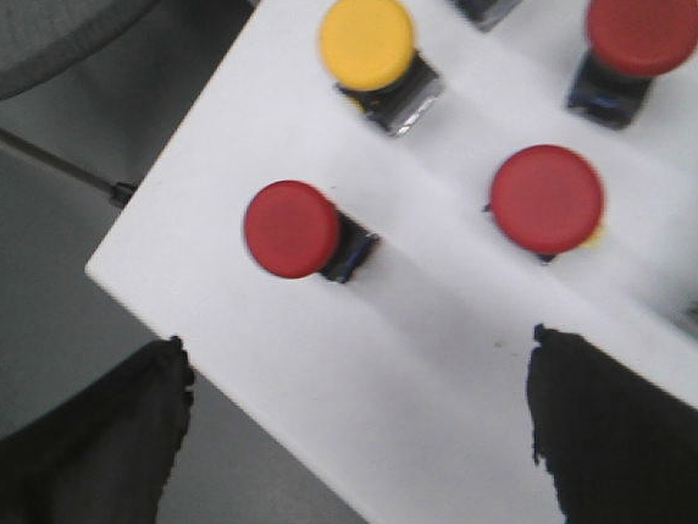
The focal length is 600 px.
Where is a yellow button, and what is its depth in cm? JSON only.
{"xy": [365, 36], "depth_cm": 22.4}
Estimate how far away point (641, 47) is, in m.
0.201
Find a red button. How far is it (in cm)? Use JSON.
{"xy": [292, 222], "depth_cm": 22.6}
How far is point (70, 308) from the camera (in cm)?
122.4
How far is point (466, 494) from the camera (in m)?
0.273
